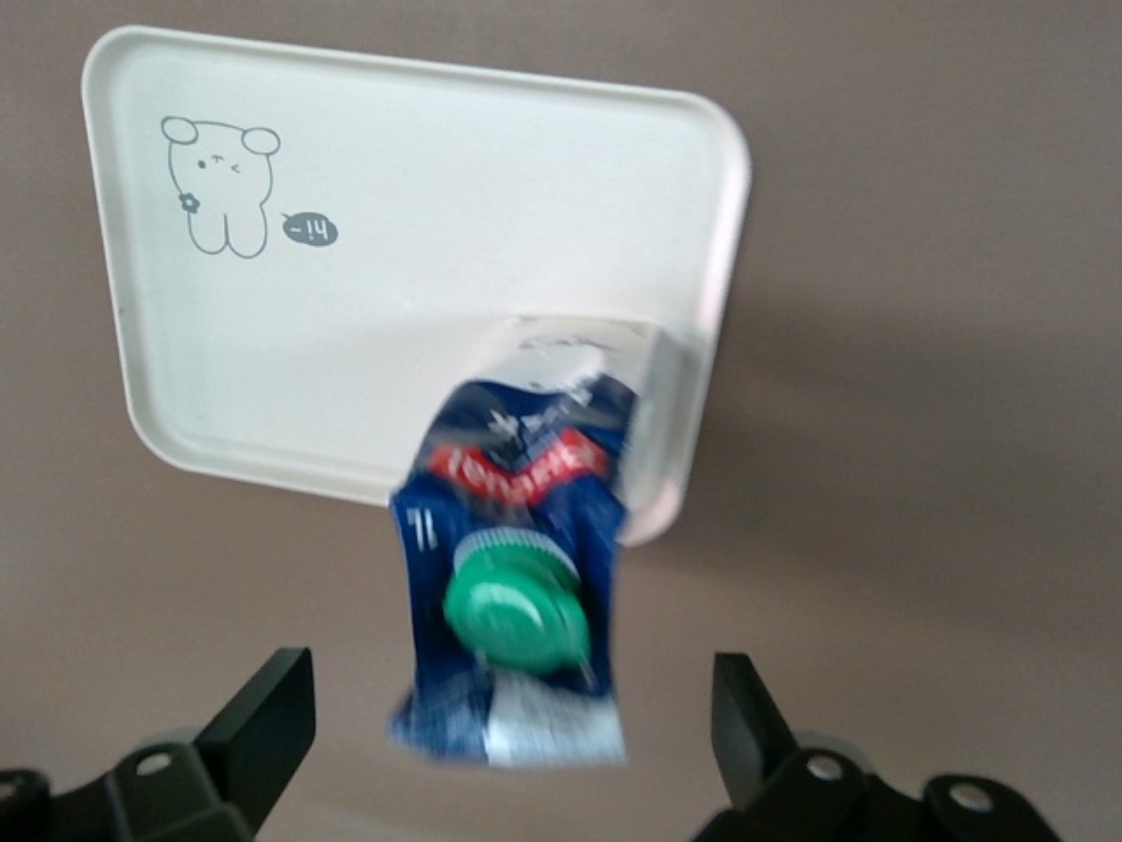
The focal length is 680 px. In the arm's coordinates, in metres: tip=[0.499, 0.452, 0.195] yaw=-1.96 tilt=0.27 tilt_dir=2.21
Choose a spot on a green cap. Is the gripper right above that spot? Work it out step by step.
Green cap: at (512, 606)
Spot straight below the gripper: (520, 670)
Error right in the picture ≈ 0.000 m
Error up in the picture ≈ 0.023 m
Picture right, in the arm's axes = (cos(yaw), sin(yaw)) = (cos(-1.96), sin(-1.96)) = (-0.379, -0.925)
Picture up, in the arm's axes = (-sin(yaw), cos(yaw)) = (0.925, -0.379)
Move = error right × picture right + error up × picture up = 0.000 × (-0.379, -0.925) + 0.023 × (0.925, -0.379) = (0.021, -0.009) m
New position = tip + move = (0.499, 0.452) + (0.021, -0.009) = (0.520, 0.443) m
Length of the move = √(0.021² + (-0.009)²) = 0.023 m
Lined up (within 0.02 m)? 0.023 ≥ 0.02, so no
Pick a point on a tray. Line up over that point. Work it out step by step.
Tray: at (328, 220)
Spot straight below the gripper: (520, 670)
Error right in the picture ≈ -0.131 m
Error up in the picture ≈ 0.093 m
Picture right, in the arm's axes = (cos(yaw), sin(yaw)) = (cos(-1.96), sin(-1.96)) = (-0.379, -0.925)
Picture up, in the arm's axes = (-sin(yaw), cos(yaw)) = (0.925, -0.379)
Move = error right × picture right + error up × picture up = -0.131 × (-0.379, -0.925) + 0.093 × (0.925, -0.379) = (0.136, 0.086) m
New position = tip + move = (0.499, 0.452) + (0.136, 0.086) = (0.635, 0.538) m
Length of the move = √(0.136² + 0.086²) = 0.161 m
Lined up before moving (within 0.02 m)? 0.161 ≥ 0.02, so no
